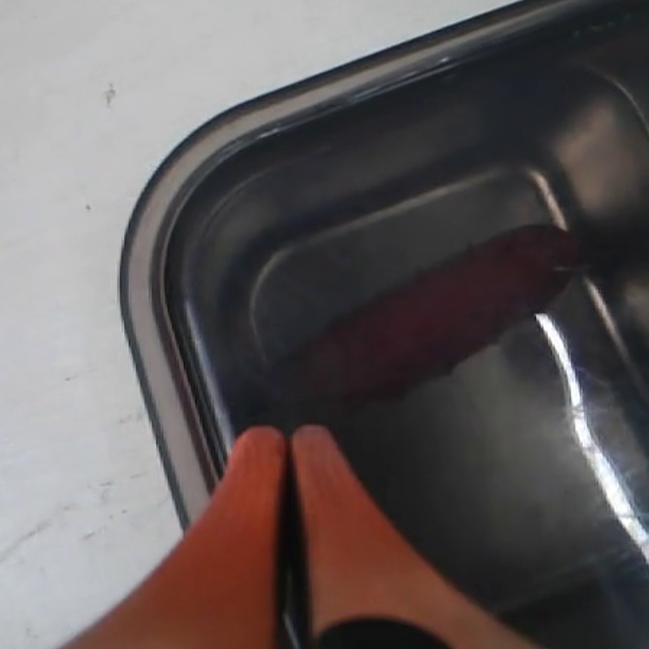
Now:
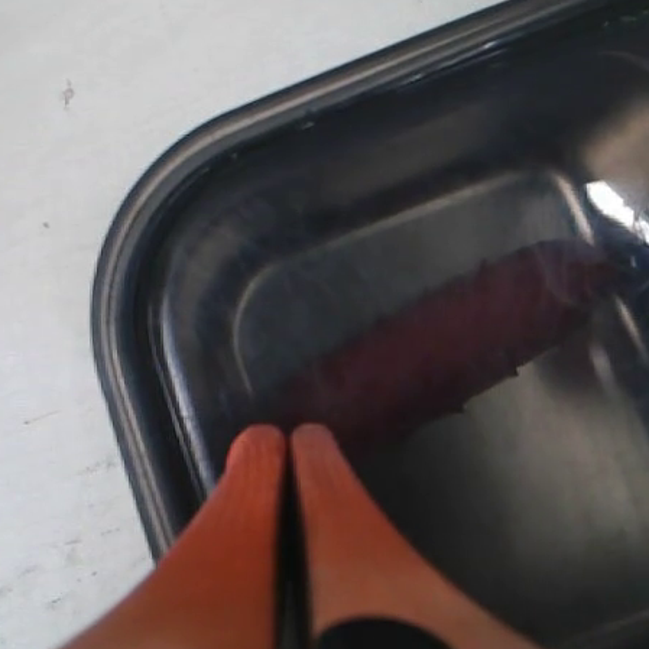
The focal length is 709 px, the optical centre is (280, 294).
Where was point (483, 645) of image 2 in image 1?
on the gripper
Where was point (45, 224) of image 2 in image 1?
[87, 206]
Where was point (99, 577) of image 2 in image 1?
[128, 514]
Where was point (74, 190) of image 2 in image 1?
[113, 177]
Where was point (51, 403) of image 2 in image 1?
[89, 362]
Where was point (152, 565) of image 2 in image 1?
[175, 504]
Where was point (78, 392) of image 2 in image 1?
[113, 353]
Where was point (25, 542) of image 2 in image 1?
[64, 483]
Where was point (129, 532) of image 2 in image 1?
[155, 475]
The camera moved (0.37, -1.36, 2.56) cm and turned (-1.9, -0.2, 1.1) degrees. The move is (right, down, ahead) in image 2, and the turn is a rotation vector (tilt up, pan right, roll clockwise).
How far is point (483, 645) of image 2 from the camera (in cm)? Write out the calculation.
Match in image 1: it moves with the camera, so can't triangulate
Depth ≈ 6.2 cm
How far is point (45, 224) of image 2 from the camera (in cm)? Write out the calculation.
Match in image 1: (87, 206)
Lens distortion: small
Without the rotation = (87, 206) rotated by (1.9, 0.2, -1.1) degrees = (87, 186)
Disparity in x = 87 - 45 = 42 px
Pixels from centre = 87 - 280 = -193 px
Depth = (focal length × move right - pixels from centre × move ahead) / disparity = (709 × 0.37 - (-193) × 2.56) / 42 = (262.33 - (-494.08)) / 42 = 756.41 / 42 = 18.0 cm
